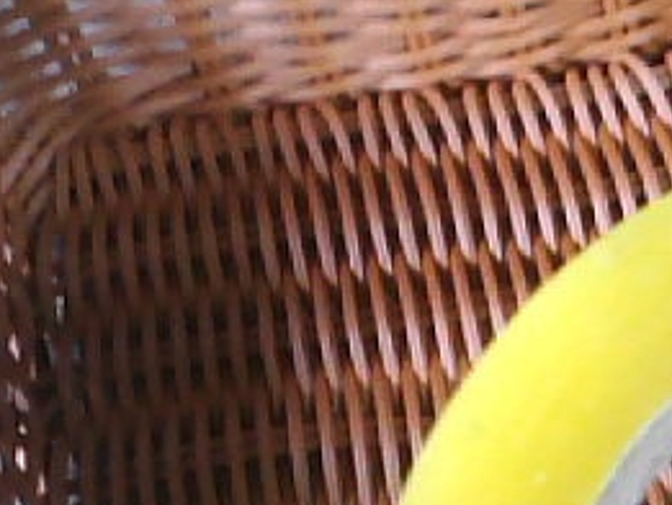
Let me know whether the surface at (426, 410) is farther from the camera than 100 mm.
yep

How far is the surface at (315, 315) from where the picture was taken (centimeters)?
24.7 cm

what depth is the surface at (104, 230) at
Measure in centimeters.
26.3 cm

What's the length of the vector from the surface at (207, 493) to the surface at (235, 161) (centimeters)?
6.7 cm

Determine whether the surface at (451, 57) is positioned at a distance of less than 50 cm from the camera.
yep

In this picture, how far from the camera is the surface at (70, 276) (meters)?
0.260 m

